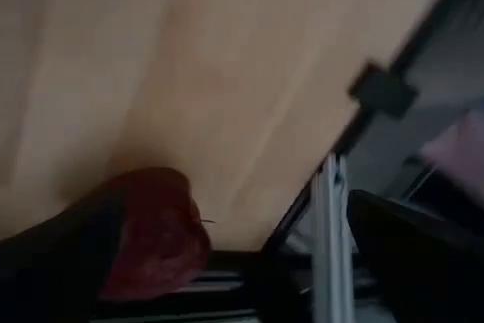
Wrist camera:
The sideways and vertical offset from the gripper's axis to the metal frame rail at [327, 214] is 0.077 m right and 0.074 m down.
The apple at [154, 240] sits 0.067 m from the gripper's fingertips.
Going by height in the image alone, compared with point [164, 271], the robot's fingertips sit higher.
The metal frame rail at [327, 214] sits 0.155 m from the gripper's fingertips.
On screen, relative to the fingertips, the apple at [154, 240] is lower.
